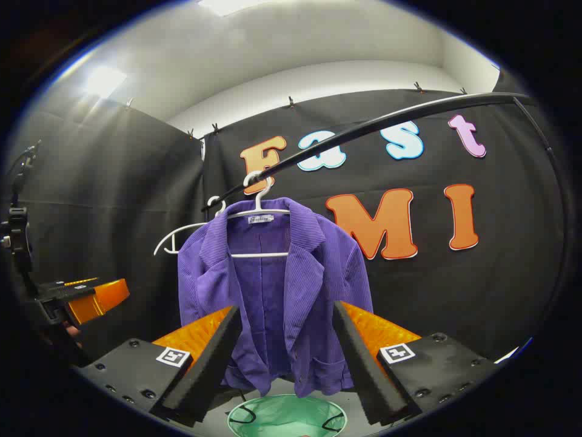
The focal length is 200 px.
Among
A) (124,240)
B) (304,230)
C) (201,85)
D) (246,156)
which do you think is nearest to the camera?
(304,230)

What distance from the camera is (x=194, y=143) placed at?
113.5 centimetres

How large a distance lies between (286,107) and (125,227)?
3.856ft

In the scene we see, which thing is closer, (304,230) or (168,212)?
(304,230)

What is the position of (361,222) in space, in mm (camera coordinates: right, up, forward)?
(309, -18, 813)

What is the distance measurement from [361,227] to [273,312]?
569mm

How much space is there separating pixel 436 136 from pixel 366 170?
1.466ft

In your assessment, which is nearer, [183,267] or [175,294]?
[183,267]

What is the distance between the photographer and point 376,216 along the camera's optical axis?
0.79 meters

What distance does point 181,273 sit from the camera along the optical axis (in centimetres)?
36.3

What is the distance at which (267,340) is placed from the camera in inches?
16.13

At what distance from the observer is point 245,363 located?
333 millimetres

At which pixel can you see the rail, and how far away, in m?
(379, 127), 0.213 m

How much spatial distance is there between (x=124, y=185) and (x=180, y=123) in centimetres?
194.3

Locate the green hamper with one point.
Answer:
(287,416)

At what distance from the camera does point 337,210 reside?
85.5 cm

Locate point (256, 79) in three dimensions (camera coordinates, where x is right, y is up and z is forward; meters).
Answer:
(-0.369, 1.775, 1.646)

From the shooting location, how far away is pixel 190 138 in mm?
1097

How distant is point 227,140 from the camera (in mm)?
1141

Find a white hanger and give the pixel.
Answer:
[259,209]
